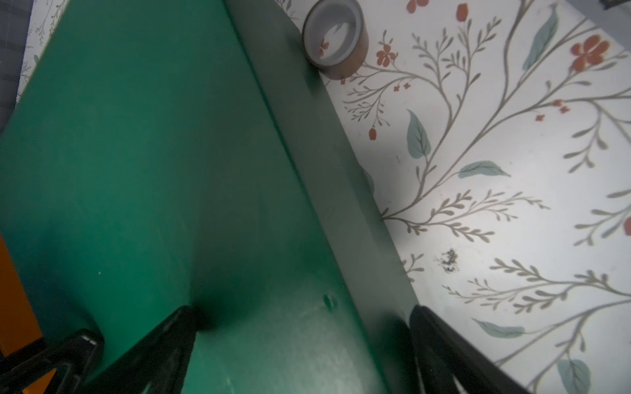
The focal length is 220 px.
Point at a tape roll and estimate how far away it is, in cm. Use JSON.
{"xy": [329, 14], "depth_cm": 15.9}
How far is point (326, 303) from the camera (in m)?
0.075
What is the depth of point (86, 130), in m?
0.118
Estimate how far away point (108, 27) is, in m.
0.107
